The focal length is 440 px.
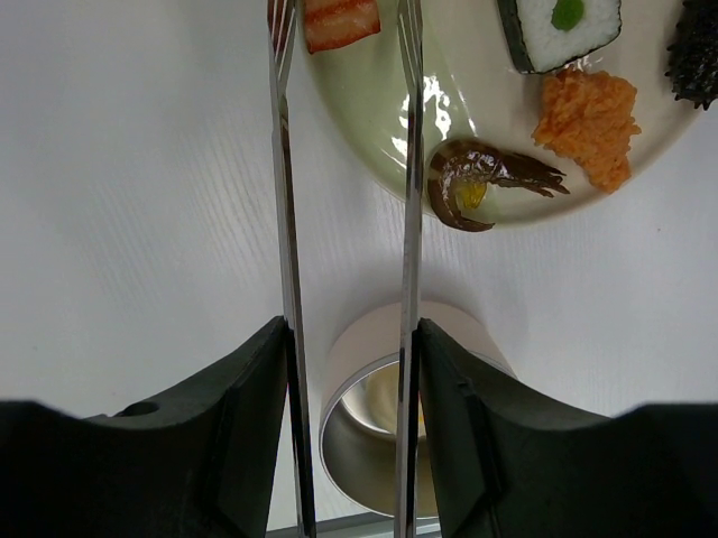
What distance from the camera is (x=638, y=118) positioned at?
0.224 metres

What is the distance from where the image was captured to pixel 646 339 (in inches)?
11.33

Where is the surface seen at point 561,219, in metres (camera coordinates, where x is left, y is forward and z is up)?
(-0.116, 0.252, 0.031)

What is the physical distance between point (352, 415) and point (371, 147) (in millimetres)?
172

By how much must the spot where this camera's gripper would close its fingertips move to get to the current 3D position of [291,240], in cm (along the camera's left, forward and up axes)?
(3.8, 9.9, 3.8)

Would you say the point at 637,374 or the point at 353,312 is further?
the point at 637,374

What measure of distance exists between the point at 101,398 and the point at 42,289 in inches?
3.20

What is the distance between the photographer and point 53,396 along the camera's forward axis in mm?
283

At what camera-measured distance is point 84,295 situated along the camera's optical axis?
10.10 inches

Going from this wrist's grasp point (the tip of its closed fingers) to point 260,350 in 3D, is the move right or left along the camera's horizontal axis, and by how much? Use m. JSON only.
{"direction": "left", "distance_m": 0.023}

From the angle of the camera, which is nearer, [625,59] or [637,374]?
[625,59]

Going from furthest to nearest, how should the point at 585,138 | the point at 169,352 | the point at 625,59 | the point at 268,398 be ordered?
the point at 169,352 > the point at 625,59 > the point at 585,138 > the point at 268,398

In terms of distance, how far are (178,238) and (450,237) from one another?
154 millimetres

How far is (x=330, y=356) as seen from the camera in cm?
27.5

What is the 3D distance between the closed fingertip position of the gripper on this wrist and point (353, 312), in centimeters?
11.9

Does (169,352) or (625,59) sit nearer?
(625,59)

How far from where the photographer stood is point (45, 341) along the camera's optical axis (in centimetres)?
26.7

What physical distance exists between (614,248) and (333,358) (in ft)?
0.593

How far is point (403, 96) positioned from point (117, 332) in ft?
0.712

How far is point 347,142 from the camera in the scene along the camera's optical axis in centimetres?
21.8

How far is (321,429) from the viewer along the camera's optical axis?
0.222 metres

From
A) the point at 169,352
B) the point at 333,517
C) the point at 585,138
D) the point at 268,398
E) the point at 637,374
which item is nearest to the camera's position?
the point at 268,398

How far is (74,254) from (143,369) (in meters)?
0.082

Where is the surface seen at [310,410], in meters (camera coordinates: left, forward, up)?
(0.034, 0.296, -0.093)

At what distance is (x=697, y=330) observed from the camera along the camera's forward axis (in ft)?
0.941

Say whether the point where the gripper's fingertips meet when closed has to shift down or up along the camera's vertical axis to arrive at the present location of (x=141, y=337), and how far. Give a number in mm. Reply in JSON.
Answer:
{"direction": "down", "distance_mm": 21}

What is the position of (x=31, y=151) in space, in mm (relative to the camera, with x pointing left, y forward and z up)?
(170, 224, 63)
